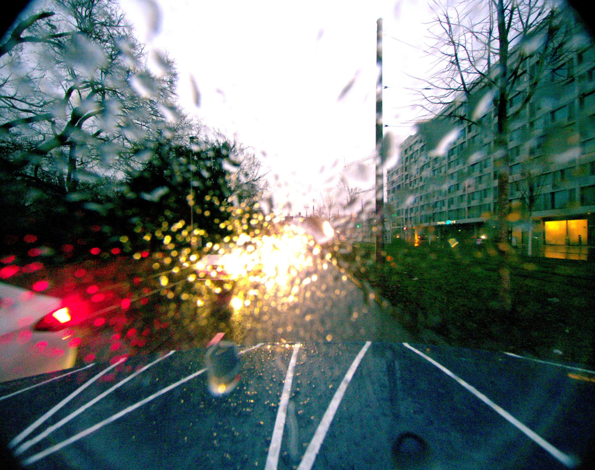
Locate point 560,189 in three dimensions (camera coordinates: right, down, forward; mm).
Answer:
(35272, -6373, 28148)

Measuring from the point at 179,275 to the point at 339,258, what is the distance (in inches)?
388

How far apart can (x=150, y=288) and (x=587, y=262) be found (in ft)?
74.3

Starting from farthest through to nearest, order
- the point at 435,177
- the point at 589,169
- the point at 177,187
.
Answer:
the point at 435,177, the point at 589,169, the point at 177,187

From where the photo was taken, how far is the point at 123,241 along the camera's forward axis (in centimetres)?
1063

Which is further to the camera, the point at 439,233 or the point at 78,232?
the point at 439,233

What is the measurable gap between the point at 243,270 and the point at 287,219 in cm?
5180

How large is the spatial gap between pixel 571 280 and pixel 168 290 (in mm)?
13225

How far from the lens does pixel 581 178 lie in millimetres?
26036

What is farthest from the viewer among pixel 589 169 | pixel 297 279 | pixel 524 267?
pixel 589 169

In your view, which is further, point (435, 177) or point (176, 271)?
point (435, 177)

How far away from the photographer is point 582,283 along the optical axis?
6.44 m

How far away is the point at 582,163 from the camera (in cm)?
2586

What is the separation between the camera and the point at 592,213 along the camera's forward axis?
25.9 metres

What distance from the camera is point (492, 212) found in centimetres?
3813

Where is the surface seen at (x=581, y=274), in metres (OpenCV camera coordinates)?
(10.45, 1.37, 7.71)

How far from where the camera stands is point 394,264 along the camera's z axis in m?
10.9

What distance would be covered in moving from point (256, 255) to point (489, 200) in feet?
157

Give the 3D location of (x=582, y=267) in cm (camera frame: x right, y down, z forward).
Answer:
(1262, 135, 929)

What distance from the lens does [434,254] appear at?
15.7 m

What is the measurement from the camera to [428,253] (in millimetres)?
16378

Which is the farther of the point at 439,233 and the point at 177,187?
the point at 439,233

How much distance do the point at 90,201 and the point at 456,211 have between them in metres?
60.9
